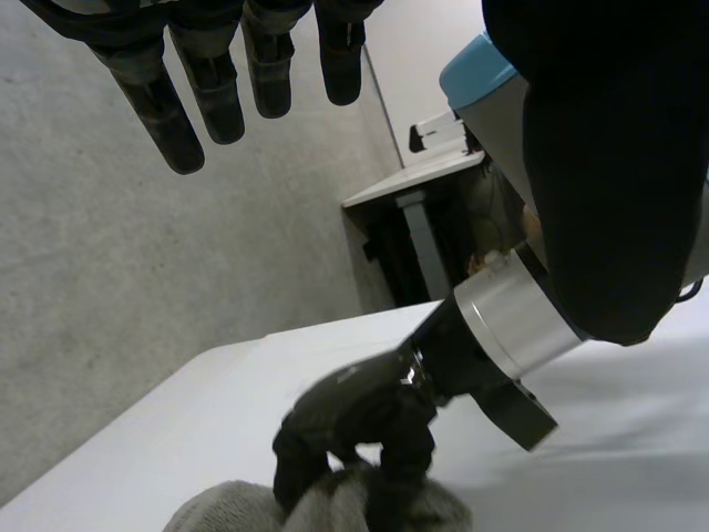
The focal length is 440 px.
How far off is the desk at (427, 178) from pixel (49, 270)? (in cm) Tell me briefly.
Measured point to point, pixel (49, 270) and the desk at (427, 178) are 132.9cm apart.
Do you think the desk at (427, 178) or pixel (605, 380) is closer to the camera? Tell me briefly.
The nearer to the camera, of the desk at (427, 178) and pixel (605, 380), is pixel (605, 380).
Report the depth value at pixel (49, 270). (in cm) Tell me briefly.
The z-distance from the camera to pixel (49, 270) is 71.4cm.
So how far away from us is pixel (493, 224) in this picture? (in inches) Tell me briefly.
The camera is separated from pixel (493, 224) by 95.6in.
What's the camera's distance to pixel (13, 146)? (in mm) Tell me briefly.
Seen from the camera, pixel (13, 146) lies at a depth of 707mm.
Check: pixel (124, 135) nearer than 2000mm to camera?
yes
